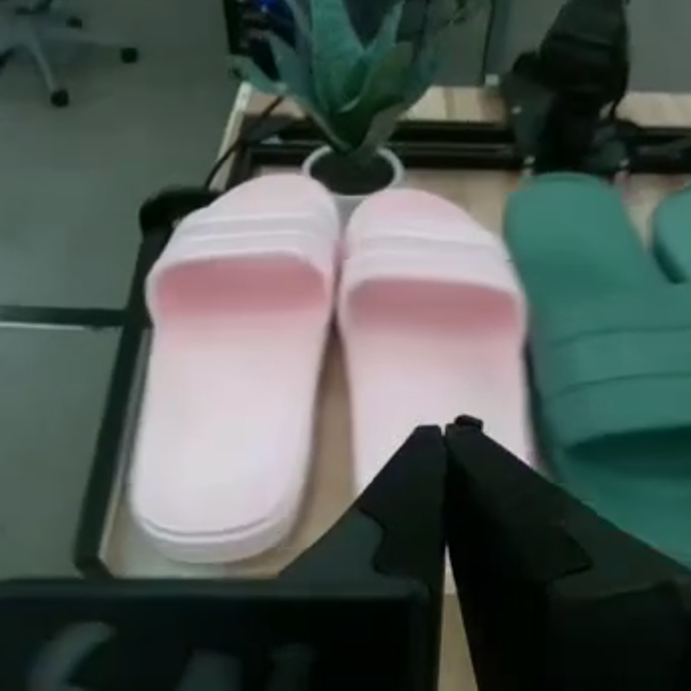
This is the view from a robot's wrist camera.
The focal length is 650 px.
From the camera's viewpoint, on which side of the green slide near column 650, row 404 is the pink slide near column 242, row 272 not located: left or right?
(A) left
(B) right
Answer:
B
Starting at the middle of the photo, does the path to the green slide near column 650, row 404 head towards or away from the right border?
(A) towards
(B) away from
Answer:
A
